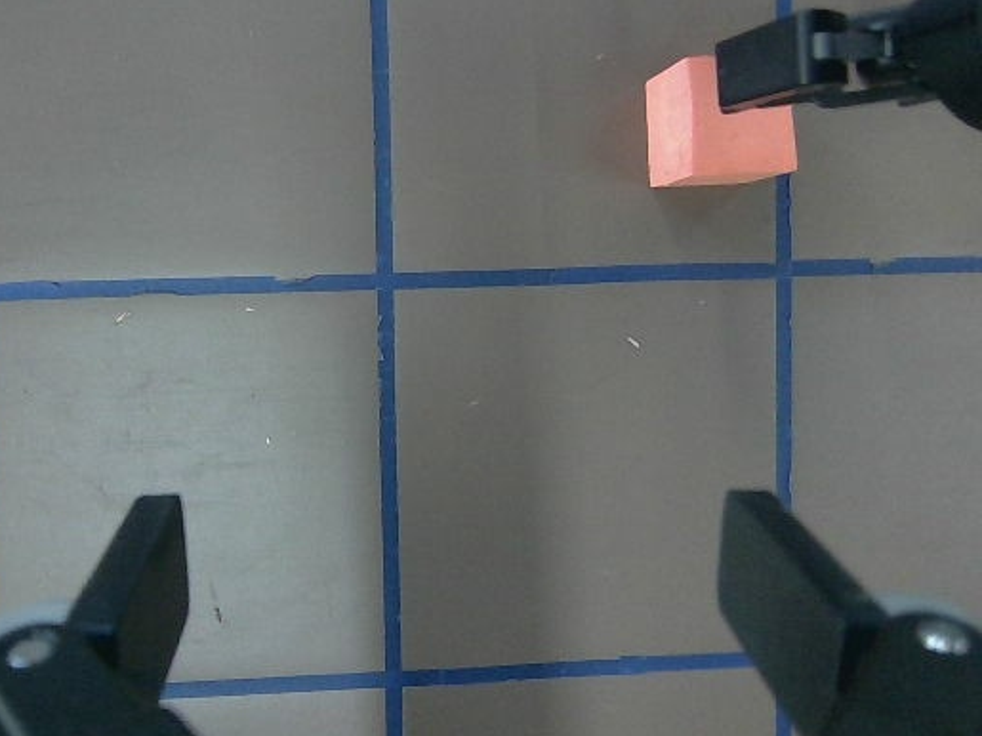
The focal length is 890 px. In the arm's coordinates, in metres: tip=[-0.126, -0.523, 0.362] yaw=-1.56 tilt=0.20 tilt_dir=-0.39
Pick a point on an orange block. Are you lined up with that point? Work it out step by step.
Orange block: pixel (700, 145)
Where the gripper would land: (373, 347)
Offset right in the image ≈ 0.170 m
Offset up in the image ≈ 0.109 m
Image right, in the arm's axes = (cos(yaw), sin(yaw)) = (cos(-1.56), sin(-1.56)) = (0.011, -1.000)
Image up, in the arm's axes = (-sin(yaw), cos(yaw)) = (1.000, 0.011)
Move = offset right * image right + offset up * image up = 0.170 * (0.011, -1.000) + 0.109 * (1.000, 0.011) = (0.111, -0.169) m
New position = tip + move = (-0.126, -0.523) + (0.111, -0.169) = (-0.015, -0.692) m
Distance to move = sqrt(0.111^2 + (-0.169)^2) = 0.202 m
Lined up (within 0.02 m)? 0.202 >= 0.02, so no
